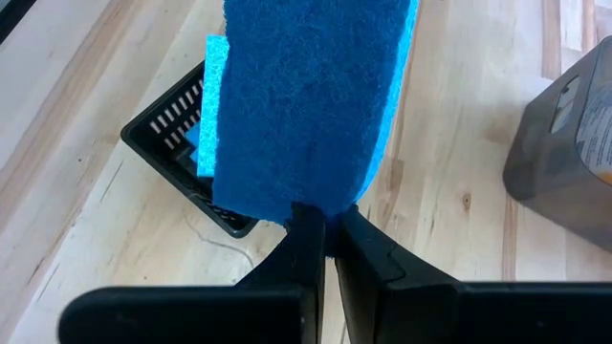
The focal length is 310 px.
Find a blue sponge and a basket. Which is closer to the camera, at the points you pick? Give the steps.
Blue sponge: pixel (317, 53), depth ≈ 9.2 cm
Basket: pixel (154, 133), depth ≈ 22.8 cm
Depths: 9.2 < 22.8
Closer: blue sponge
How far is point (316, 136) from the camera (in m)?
0.100
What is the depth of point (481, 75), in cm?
32.6
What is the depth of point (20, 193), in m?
0.243
